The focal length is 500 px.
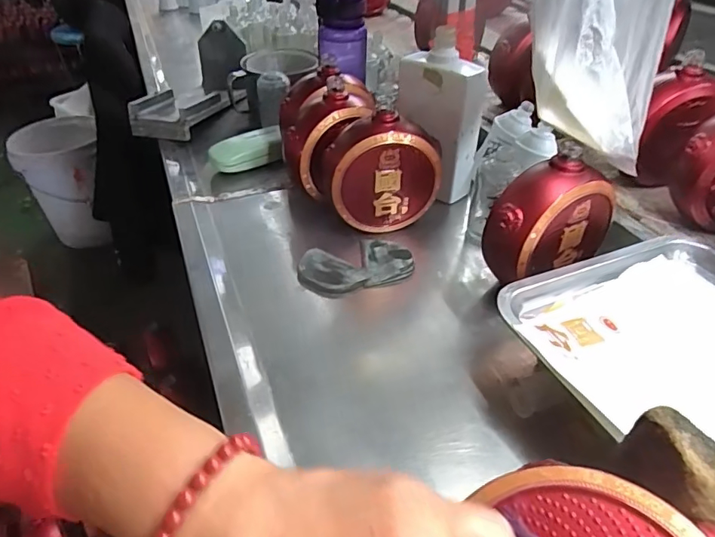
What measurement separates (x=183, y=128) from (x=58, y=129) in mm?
1287

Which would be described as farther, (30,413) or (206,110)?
(206,110)

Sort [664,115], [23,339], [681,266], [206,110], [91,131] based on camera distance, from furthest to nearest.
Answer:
[91,131]
[206,110]
[664,115]
[681,266]
[23,339]

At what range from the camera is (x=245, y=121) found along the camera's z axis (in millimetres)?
882

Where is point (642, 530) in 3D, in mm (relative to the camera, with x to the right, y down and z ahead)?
(124, 114, 219)

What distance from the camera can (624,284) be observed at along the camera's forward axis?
47.4cm

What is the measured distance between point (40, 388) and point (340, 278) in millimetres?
345

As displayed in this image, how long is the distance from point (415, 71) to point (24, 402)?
55.2cm

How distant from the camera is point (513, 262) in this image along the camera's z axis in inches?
19.38

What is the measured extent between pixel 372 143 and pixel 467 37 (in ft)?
0.781

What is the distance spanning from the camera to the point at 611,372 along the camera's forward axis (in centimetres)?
39.4

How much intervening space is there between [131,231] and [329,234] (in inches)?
34.00

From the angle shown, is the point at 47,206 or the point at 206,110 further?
the point at 47,206

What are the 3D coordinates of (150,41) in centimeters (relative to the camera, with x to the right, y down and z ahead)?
(-60.5, -66.4, 147.2)

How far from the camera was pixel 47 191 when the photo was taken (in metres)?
1.605

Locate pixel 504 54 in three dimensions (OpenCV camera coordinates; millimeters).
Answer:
(245, -357, 841)

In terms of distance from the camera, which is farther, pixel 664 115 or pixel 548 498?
pixel 664 115

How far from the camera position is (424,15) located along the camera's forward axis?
42.18 inches

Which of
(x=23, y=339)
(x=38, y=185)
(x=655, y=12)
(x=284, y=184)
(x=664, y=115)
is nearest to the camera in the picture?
(x=23, y=339)

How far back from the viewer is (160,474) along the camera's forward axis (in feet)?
0.655

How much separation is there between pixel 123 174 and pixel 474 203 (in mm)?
952

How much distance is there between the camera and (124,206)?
50.25 inches

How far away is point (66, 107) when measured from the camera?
2.072 metres
